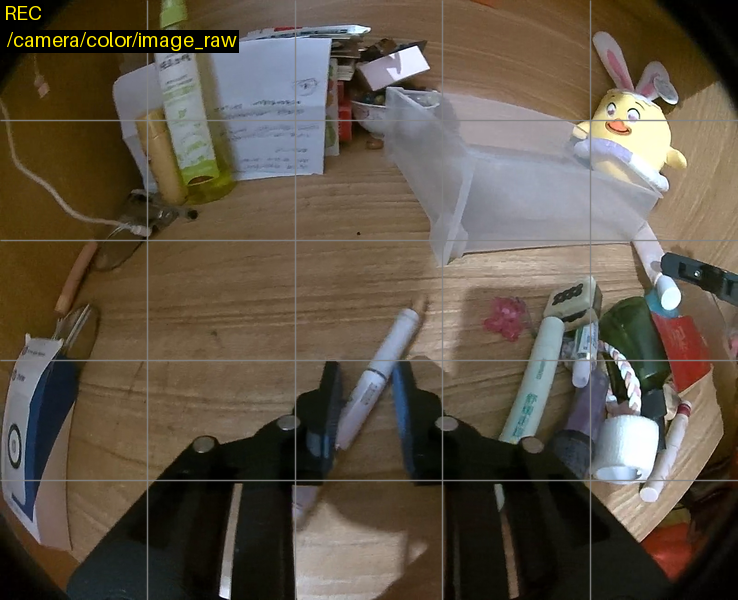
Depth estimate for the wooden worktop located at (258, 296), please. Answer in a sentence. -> It's roughly 0.158 m from the lens.
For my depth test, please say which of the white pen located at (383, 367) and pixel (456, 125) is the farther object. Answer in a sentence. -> My answer is pixel (456, 125).
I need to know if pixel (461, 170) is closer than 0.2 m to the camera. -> yes
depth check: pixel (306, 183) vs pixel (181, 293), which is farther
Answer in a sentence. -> My answer is pixel (306, 183).
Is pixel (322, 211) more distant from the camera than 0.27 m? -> no
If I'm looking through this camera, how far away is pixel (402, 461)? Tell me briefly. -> Approximately 0.106 m.
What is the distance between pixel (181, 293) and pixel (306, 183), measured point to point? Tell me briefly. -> Looks like 0.143 m.
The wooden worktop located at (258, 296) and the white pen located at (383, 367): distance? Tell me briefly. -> Straight line: 0.085 m.
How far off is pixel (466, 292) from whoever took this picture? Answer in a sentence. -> Pixel (466, 292) sits about 0.163 m away.
